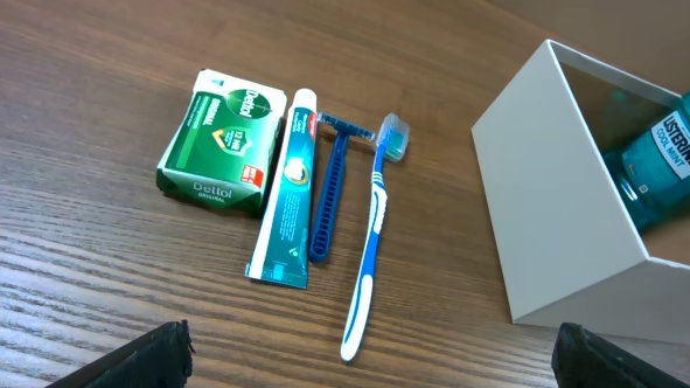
Q1. Which direction, left or right, aligns the end effector with the translucent teal bottle?
A1. right

Q2. Could you work out the full three-part move from my fingertips to the Dettol soap box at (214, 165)?
A2. 8.6 centimetres left; 0.2 centimetres up; 12.3 centimetres forward

Q3. If the hand keeps moving straight where it points, how far until the fingertips are level with the translucent teal bottle?
A3. 21.8 centimetres

